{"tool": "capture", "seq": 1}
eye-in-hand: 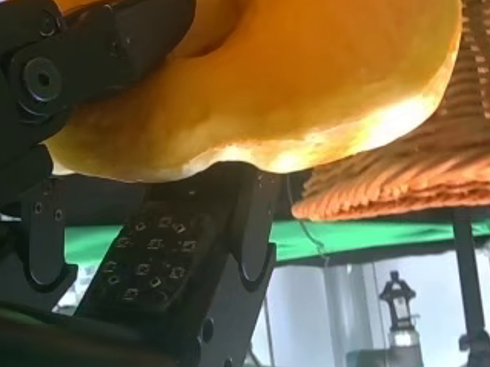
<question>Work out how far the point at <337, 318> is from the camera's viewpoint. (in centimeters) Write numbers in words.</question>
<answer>one hundred seventy-two centimetres</answer>
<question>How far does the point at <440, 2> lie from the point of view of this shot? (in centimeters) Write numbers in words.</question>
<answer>twelve centimetres</answer>
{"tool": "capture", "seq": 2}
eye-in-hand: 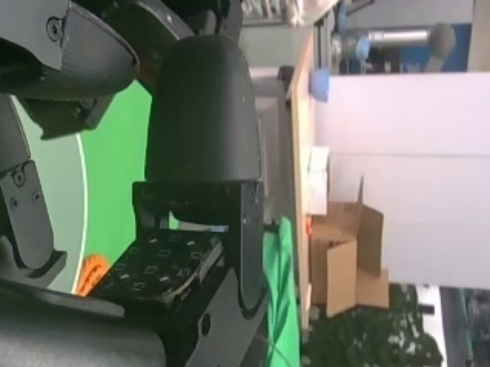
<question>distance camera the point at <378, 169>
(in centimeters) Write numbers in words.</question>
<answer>two hundred sixty-eight centimetres</answer>
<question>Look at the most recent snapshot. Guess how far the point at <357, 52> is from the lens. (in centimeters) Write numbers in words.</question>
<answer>two hundred ninety-two centimetres</answer>
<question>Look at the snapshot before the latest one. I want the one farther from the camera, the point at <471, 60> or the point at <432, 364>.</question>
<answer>the point at <432, 364></answer>
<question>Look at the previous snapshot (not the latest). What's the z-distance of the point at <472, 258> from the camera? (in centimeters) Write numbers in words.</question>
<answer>eighty-six centimetres</answer>
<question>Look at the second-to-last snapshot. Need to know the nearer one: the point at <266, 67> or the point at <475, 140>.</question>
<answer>the point at <266, 67></answer>
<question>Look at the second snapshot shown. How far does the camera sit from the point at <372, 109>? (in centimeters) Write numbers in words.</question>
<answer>two hundred fifty-four centimetres</answer>
